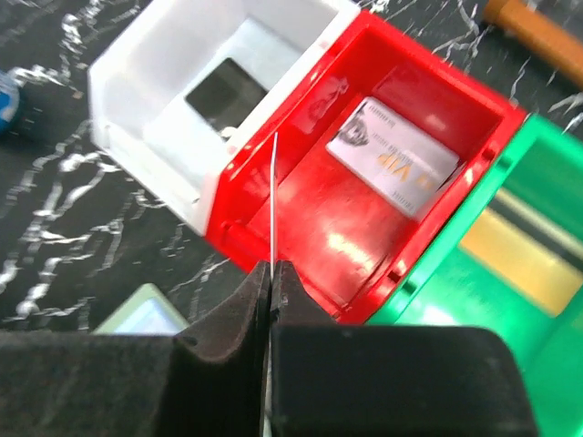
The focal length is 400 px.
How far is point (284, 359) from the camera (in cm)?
3.2
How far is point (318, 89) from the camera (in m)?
0.254
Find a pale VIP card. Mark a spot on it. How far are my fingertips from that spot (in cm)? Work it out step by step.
Where the fingertips would meet: at (272, 269), depth ≈ 14.9 cm
Pale VIP card: at (387, 150), depth ≈ 30.5 cm
Ahead = object depth - fingertip depth = 30.5 - 14.9 = 15.6 cm
Right of the fingertips ≈ 8.1 cm
Down from the fingertips ≈ -7.3 cm
Straight-line distance = √(ahead² + right² + down²) = √(15.6² + 8.1² + (-7.3)²) = 19.0 cm
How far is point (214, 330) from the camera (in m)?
0.080
